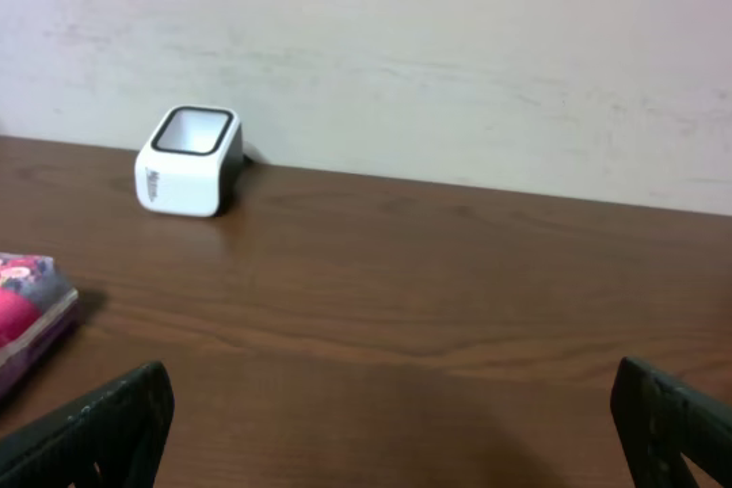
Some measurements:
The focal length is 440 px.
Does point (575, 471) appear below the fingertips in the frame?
Yes.
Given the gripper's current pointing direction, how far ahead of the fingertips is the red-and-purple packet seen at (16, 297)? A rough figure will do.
Around 0.15 metres.
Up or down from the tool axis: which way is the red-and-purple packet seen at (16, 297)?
Down.
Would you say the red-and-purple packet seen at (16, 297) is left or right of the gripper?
Left.
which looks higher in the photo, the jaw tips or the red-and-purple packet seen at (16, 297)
The red-and-purple packet seen at (16, 297).
